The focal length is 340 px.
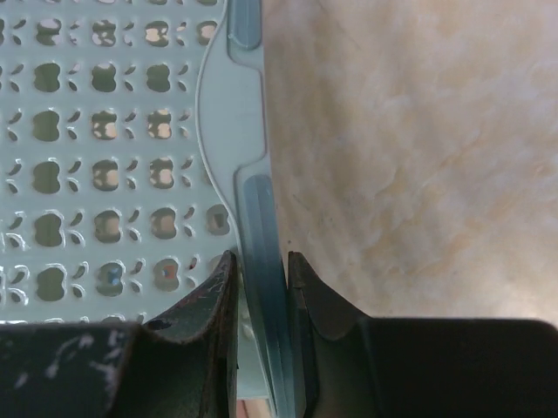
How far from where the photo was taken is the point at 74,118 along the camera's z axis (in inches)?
5.83

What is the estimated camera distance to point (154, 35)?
0.15m

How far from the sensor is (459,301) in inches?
8.44

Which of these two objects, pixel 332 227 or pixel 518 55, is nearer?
pixel 518 55

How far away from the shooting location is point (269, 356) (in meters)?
0.12

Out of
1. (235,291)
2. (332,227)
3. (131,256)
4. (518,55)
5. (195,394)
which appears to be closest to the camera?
(195,394)

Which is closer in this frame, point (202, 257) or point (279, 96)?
point (202, 257)

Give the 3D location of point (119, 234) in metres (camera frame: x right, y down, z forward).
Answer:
(-0.068, 0.010, 0.145)

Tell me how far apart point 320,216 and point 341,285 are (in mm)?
59

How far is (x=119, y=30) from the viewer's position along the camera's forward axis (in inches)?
6.02

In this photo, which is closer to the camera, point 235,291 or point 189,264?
point 235,291

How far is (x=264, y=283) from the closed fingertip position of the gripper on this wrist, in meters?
0.02

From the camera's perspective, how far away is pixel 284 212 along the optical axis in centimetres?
31.4

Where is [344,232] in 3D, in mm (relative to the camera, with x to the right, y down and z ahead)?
(52, 17, 270)

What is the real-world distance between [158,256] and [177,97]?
0.07 meters

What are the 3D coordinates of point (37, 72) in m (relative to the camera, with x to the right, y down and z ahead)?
(-0.107, -0.062, 0.150)

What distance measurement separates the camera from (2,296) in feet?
0.46

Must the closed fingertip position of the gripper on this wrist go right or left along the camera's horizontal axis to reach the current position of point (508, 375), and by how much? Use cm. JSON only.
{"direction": "right", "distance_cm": 2.5}

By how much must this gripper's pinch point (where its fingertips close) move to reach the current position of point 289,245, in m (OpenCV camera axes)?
(0.013, 0.010, 0.163)

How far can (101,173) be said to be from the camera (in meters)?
0.15

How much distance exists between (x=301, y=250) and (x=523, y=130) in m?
0.18

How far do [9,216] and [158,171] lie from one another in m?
0.07

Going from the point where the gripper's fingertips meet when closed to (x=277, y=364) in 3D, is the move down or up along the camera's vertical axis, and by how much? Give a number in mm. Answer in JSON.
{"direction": "down", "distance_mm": 36}

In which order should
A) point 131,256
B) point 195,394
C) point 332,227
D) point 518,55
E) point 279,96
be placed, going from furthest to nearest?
point 279,96 > point 332,227 > point 518,55 > point 131,256 > point 195,394

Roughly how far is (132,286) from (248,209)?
6.1 centimetres

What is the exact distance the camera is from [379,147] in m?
0.25

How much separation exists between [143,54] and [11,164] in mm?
74
